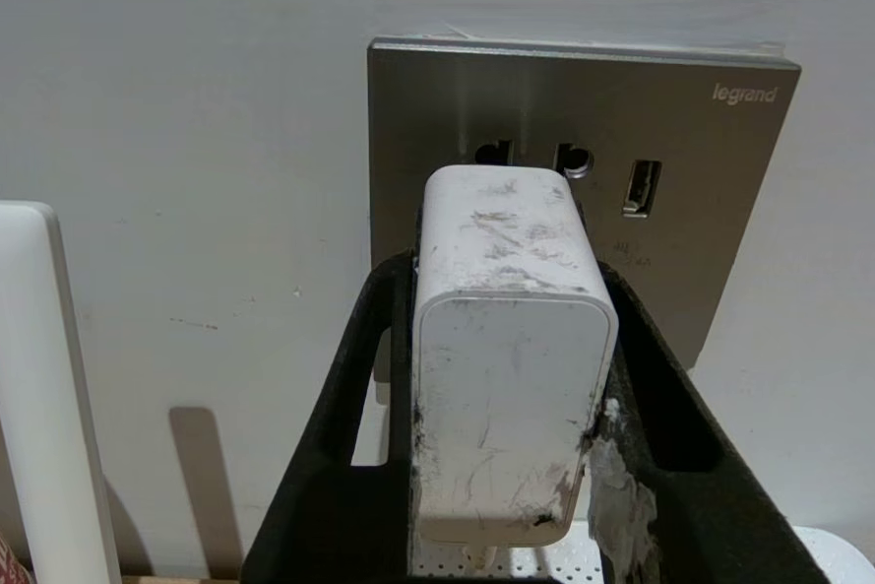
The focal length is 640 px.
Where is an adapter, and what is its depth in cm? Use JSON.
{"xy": [513, 354], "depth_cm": 9.8}
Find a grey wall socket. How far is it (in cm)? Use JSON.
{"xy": [674, 234], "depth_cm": 14.7}
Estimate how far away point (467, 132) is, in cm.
13.4
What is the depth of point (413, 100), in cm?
13.2
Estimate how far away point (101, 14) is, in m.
0.132
